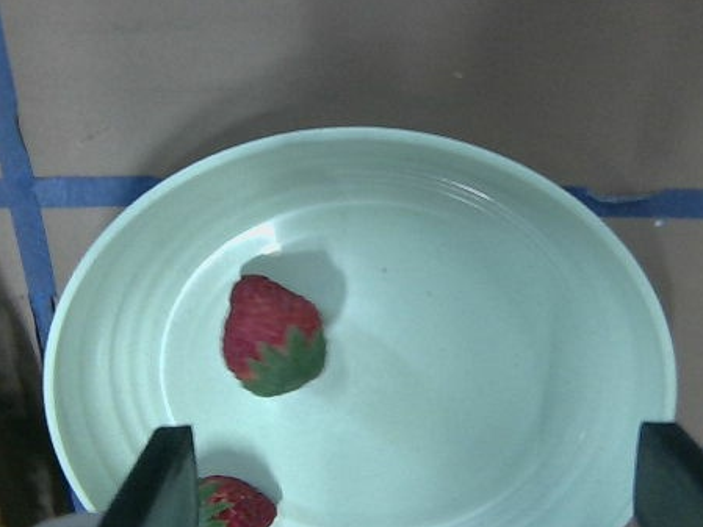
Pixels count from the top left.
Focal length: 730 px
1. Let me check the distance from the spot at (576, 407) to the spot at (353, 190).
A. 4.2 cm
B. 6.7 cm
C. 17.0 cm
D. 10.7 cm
D. 10.7 cm
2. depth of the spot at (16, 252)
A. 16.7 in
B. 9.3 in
B. 9.3 in
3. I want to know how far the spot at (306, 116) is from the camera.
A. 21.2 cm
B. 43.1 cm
A. 21.2 cm
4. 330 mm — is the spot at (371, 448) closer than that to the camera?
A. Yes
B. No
A. Yes
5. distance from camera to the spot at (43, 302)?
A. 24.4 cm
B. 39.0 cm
A. 24.4 cm
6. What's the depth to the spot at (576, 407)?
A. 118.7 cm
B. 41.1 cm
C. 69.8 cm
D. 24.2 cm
D. 24.2 cm
